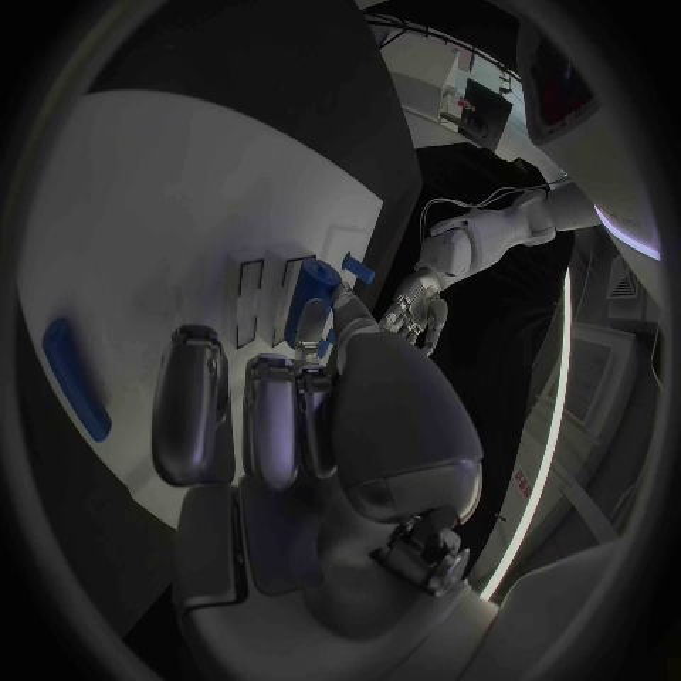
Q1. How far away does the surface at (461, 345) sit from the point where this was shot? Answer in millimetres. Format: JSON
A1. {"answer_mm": 719}

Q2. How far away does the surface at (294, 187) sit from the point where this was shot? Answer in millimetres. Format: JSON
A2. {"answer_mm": 117}

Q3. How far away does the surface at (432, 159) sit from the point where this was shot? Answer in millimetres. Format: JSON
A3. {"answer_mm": 967}

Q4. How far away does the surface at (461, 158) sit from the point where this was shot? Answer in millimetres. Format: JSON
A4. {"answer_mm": 900}

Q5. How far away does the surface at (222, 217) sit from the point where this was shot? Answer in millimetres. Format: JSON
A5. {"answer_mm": 83}

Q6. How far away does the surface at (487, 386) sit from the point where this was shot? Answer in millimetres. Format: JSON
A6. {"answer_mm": 663}

